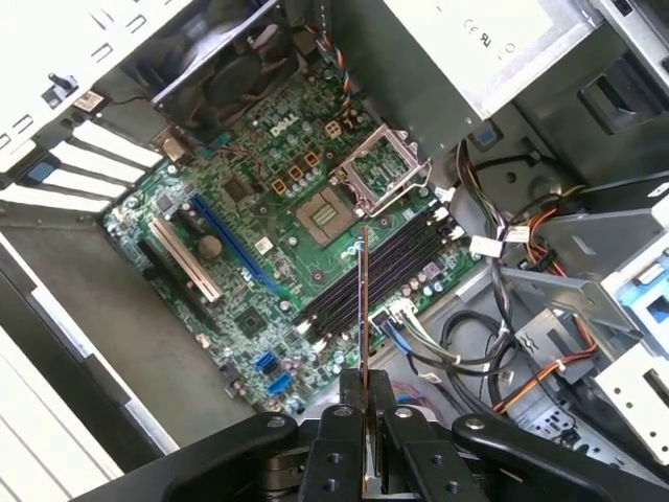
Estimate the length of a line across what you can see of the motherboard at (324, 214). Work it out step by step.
Actual size ≈ 24.7 cm
Edges: (183, 323), (411, 148)
Size in pixels = √((411 − 183)² + (323 − 148)²) = 287 px
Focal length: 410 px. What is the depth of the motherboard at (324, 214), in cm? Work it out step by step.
Depth = focal length × actual size ÷ size in pixels = 410 × 24.7 ÷ 287 = 35.3 cm
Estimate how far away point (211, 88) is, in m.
0.251
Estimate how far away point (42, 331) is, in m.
0.209
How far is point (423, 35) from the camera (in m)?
0.216
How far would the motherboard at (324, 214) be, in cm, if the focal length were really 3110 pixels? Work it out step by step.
Depth = focal length × actual size ÷ size in pixels = 3110 × 24.7 ÷ 287 = 267.7 cm
